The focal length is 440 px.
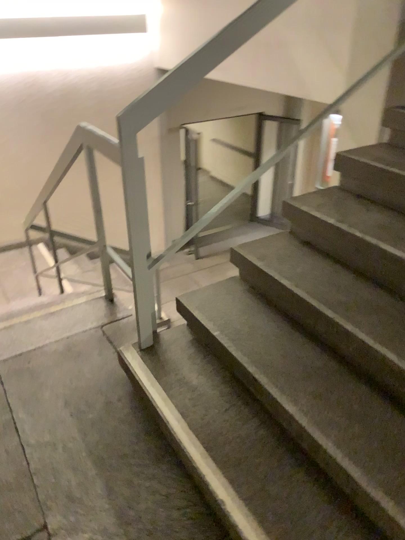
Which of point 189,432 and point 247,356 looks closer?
point 189,432

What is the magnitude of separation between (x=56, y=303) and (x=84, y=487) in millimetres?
1141

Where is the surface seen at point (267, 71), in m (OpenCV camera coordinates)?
(0.64, -1.85, 4.27)

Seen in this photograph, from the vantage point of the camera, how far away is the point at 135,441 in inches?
64.8

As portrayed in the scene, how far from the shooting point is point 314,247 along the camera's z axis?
194cm

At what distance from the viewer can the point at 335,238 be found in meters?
1.79

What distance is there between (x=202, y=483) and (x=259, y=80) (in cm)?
391

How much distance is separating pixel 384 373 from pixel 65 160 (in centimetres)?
170

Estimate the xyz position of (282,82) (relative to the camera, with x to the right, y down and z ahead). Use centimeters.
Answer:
(76, -170, 416)

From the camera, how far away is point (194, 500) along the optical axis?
1.45 metres

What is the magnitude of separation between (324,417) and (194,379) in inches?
21.2

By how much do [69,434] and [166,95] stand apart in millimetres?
1266

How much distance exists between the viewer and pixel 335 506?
126 cm

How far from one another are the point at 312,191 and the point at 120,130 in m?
0.98

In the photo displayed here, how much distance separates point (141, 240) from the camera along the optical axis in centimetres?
173

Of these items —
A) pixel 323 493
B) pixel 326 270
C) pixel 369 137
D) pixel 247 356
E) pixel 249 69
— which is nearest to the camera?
pixel 323 493

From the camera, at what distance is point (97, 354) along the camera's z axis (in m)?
2.07

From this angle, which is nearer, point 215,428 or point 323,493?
point 323,493

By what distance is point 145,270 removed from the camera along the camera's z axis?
175 cm

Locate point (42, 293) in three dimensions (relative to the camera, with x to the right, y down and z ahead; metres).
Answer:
(-1.08, 0.20, 3.01)

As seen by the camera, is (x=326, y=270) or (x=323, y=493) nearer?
(x=323, y=493)

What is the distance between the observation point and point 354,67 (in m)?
3.22

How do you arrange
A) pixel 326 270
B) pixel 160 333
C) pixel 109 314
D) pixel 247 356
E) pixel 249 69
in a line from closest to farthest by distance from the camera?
1. pixel 247 356
2. pixel 326 270
3. pixel 160 333
4. pixel 109 314
5. pixel 249 69
